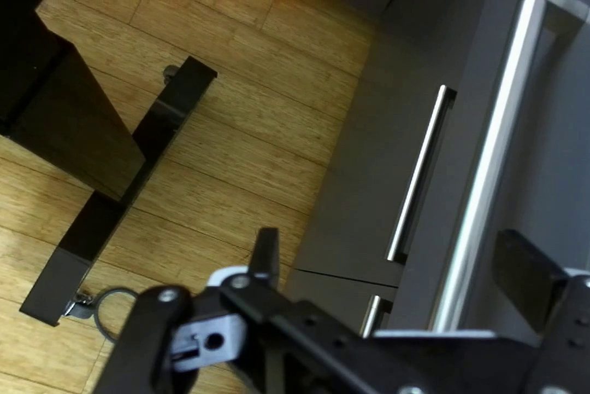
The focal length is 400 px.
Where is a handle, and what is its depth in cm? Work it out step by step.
Pixel: (445, 93)
Edges: (388, 260), (448, 87)
Span in pixels = √((448 - 388)² + (260 - 87)²) = 183 px
Physical span ≈ 17.1 cm
Depth = focal length · physical span / span in pixels = 400 · 17.1 / 183 = 37.4 cm
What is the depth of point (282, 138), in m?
1.03
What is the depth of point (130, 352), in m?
0.09
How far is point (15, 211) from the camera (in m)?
0.89
